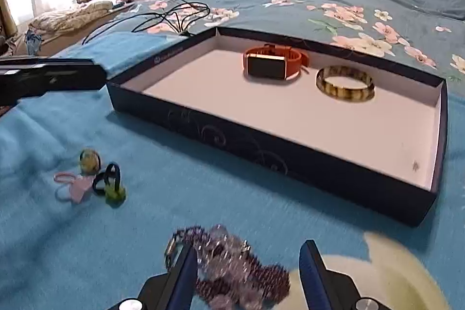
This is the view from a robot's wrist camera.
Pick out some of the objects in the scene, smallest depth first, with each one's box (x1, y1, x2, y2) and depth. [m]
1. hair tie: [93, 163, 126, 203], 0.197 m
2. hair tie: [54, 172, 95, 204], 0.204 m
3. shallow dark blue box: [108, 27, 448, 226], 0.207 m
4. hair tie: [79, 148, 102, 176], 0.214 m
5. tortoiseshell bangle: [316, 66, 375, 102], 0.269 m
6. orange smart watch: [243, 44, 309, 81], 0.289 m

